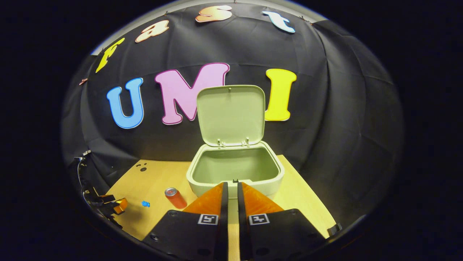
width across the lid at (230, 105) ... 7.4 inches
